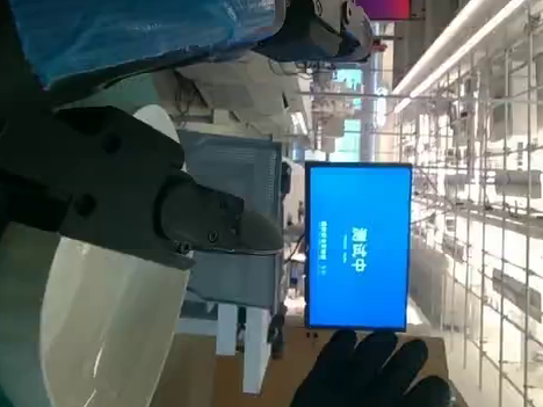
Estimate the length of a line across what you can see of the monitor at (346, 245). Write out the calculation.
Physical span ≈ 37.3 cm
Opposite edges: (306, 245), (408, 247)
Span in pixels = √((408 - 306)² + (247 - 245)²) = 102 px
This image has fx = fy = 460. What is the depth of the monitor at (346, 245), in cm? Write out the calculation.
Distance = focal length · physical span / span in pixels = 460 · 37.3 / 102 = 168.2 cm
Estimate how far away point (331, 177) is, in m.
1.633
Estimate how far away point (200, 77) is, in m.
3.151
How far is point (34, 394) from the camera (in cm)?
22.9
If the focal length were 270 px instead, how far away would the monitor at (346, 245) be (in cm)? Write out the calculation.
Distance = focal length · physical span / span in pixels = 270 · 37.3 / 102 = 98.7 cm
